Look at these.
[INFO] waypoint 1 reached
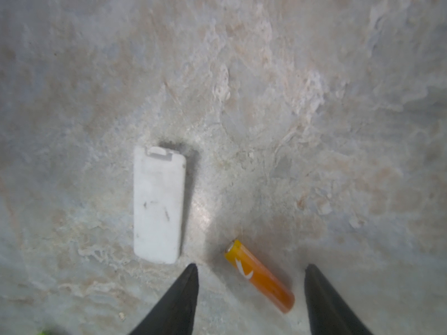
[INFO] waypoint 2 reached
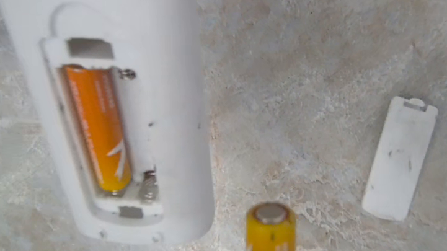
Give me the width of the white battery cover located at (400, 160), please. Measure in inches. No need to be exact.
1 inch
